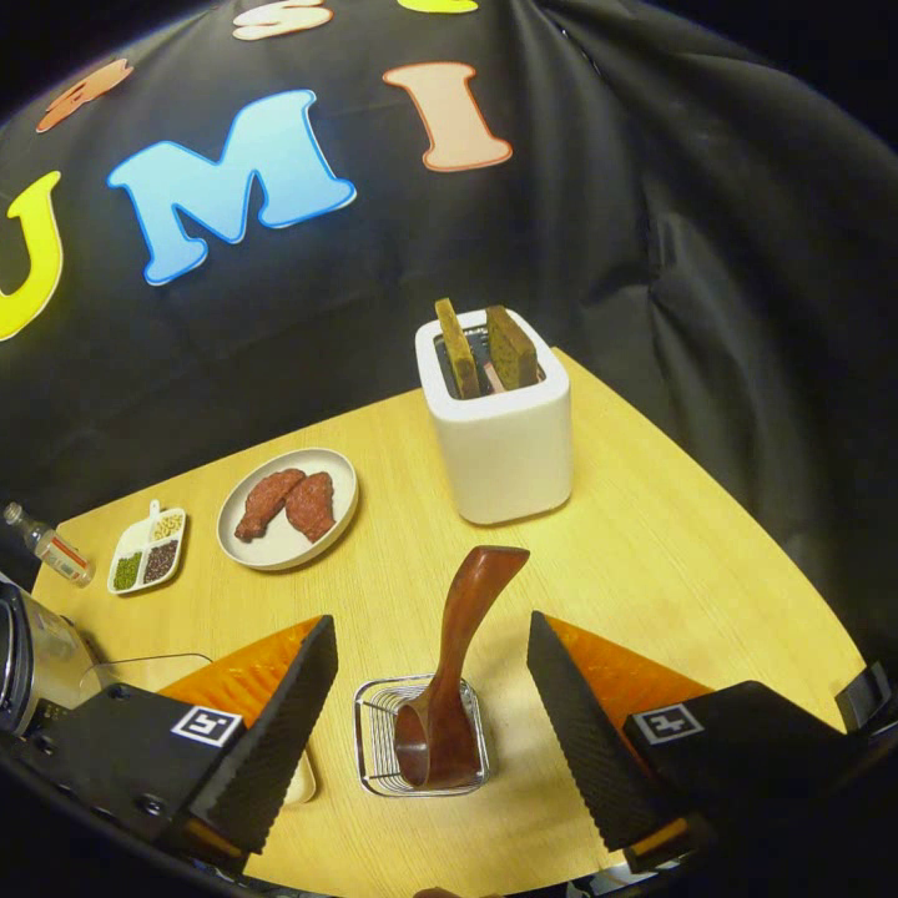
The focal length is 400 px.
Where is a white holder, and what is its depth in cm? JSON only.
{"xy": [504, 432], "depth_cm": 32.0}
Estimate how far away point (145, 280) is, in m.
0.45
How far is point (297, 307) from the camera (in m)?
0.57
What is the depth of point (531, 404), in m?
0.31
